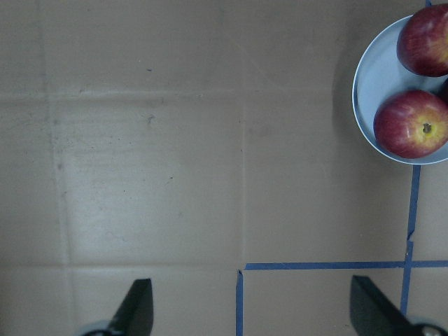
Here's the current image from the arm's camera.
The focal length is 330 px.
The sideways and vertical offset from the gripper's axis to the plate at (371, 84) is 17.0 centimeters right and 13.8 centimeters up.
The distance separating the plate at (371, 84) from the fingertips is 34.5 centimeters.
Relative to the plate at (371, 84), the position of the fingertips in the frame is lower.
